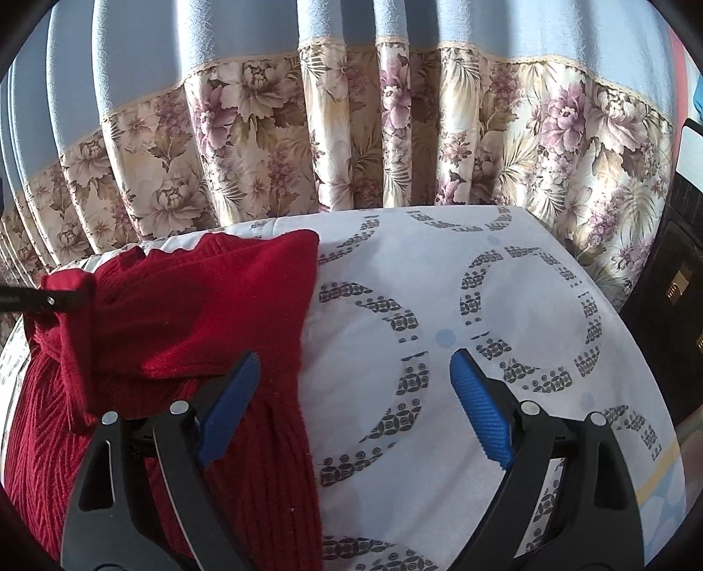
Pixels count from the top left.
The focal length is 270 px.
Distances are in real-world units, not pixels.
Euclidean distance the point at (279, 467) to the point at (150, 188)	56.6 centimetres.
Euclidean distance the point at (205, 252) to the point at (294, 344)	16.4 centimetres.
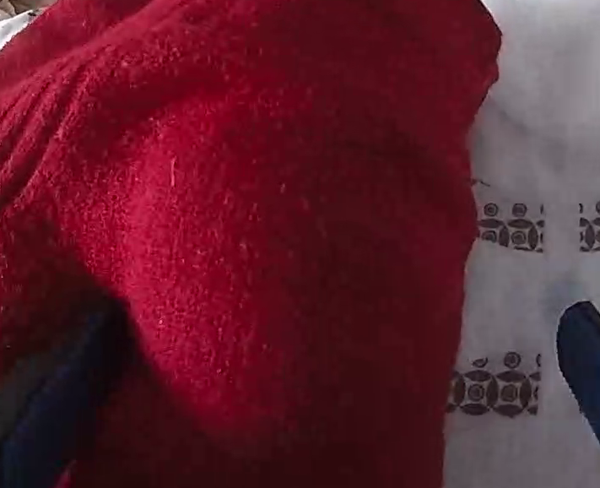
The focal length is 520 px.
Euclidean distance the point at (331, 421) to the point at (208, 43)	8.0 centimetres.
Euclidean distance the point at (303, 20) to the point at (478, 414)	11.3 centimetres.
